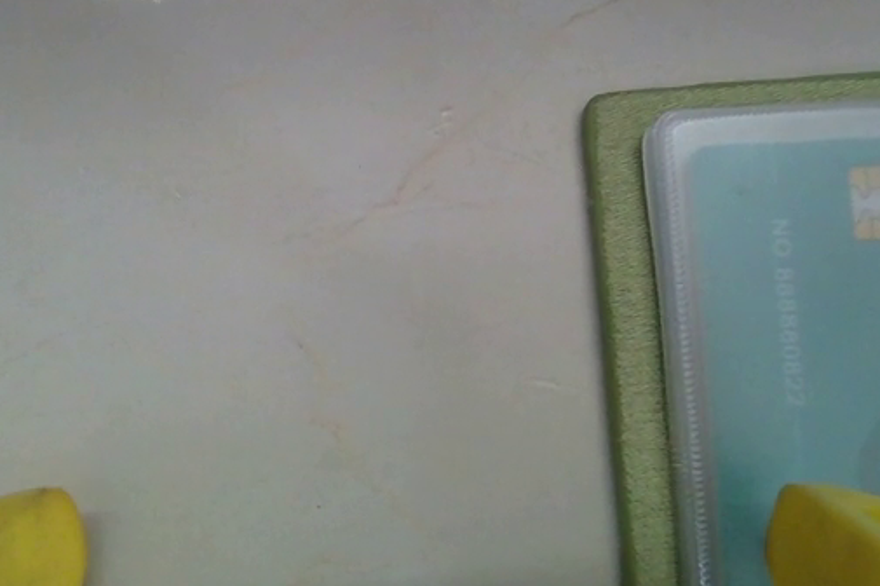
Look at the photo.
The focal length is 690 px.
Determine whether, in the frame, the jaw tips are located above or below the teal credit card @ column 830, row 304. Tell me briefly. In the frame, the jaw tips are below the teal credit card @ column 830, row 304.
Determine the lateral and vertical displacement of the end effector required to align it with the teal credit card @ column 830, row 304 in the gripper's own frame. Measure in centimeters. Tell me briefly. Move 6.0 cm right and 2.4 cm up.
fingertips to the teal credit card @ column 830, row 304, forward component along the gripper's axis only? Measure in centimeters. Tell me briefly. About 1.9 cm.
